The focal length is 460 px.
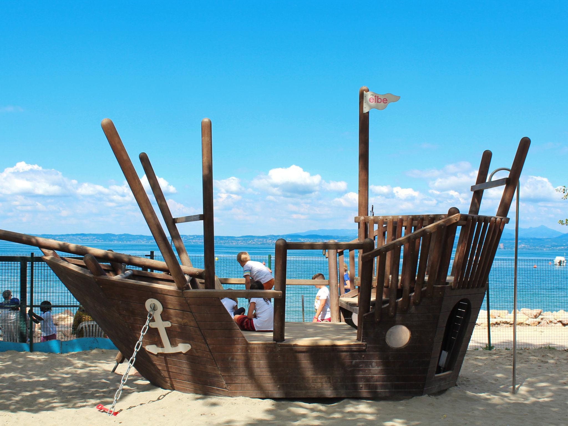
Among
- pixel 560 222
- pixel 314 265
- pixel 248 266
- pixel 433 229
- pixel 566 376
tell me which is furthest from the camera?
pixel 314 265

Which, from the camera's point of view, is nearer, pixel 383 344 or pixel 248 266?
pixel 383 344

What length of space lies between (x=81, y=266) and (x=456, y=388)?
15.8 ft

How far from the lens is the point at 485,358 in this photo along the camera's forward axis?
317 inches

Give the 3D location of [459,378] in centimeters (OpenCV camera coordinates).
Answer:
(240, 227, 627)

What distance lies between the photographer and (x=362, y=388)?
4730 mm

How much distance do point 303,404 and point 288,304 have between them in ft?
55.5

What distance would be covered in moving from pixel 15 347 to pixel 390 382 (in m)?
6.62

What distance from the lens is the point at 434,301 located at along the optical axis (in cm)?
474

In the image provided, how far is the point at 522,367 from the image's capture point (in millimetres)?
7309

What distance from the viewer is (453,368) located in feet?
17.6

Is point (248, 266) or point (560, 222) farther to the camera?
point (560, 222)

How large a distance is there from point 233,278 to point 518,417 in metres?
4.06

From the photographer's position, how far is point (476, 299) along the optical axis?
207 inches

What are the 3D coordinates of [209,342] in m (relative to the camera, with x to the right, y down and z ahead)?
(-0.75, 1.30, 4.60)

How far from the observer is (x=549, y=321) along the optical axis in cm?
1371

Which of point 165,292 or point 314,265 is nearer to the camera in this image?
point 165,292

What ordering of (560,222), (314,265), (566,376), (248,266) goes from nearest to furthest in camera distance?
(248,266) < (566,376) < (560,222) < (314,265)

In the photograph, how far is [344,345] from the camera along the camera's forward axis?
461cm

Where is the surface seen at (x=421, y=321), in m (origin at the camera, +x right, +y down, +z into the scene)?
(1.42, 1.12, 4.72)

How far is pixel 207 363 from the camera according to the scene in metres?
4.70

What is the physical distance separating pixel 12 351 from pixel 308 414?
236 inches

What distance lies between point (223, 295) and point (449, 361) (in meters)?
2.90
